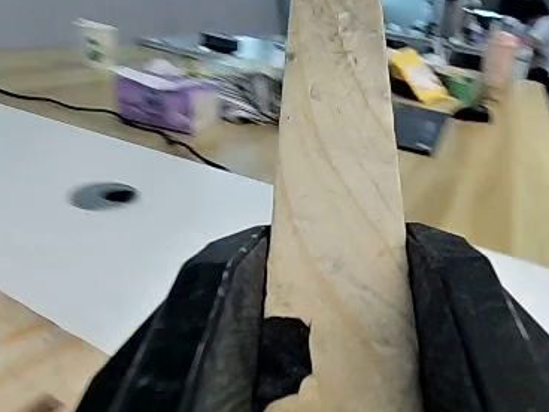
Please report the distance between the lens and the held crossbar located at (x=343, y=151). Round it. 10 centimeters
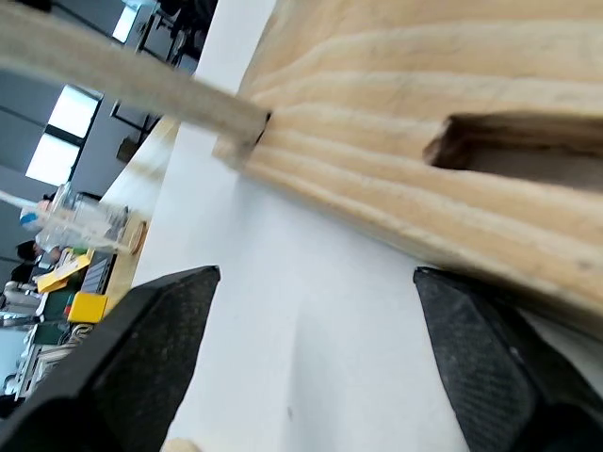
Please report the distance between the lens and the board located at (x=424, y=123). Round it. 8 centimeters
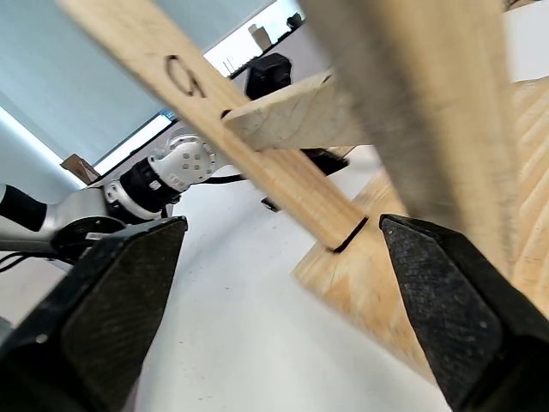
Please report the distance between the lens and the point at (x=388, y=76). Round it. 6 centimeters
